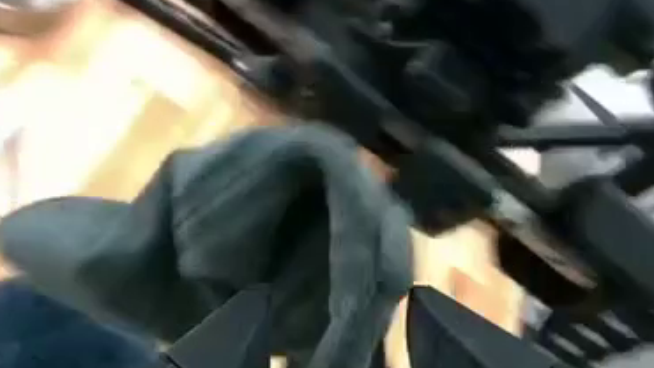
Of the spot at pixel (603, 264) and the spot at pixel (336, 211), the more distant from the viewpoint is the spot at pixel (603, 264).
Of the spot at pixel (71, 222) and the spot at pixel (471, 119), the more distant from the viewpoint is the spot at pixel (471, 119).
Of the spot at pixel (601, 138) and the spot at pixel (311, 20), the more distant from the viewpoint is the spot at pixel (601, 138).
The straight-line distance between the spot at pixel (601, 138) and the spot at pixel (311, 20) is 48 centimeters.
